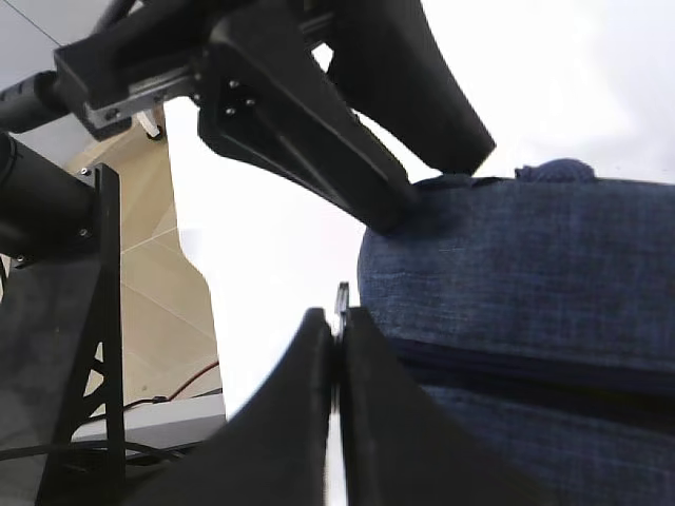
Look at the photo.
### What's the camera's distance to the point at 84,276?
49.5 centimetres

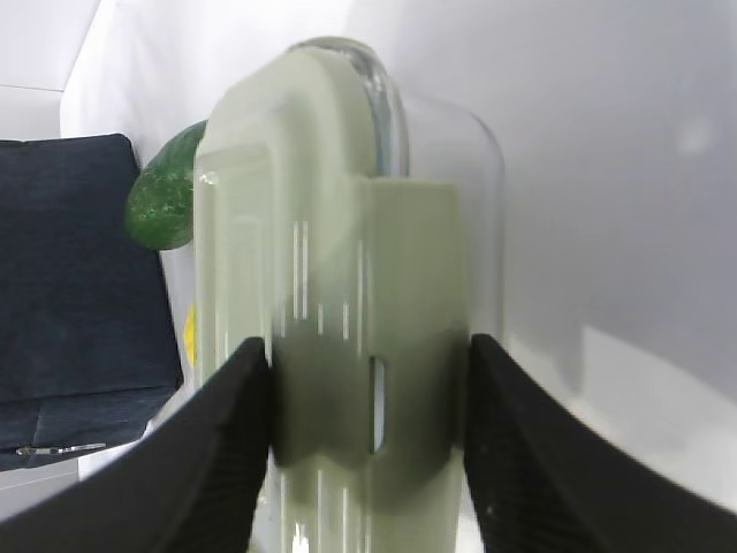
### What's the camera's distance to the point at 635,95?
11.7 centimetres

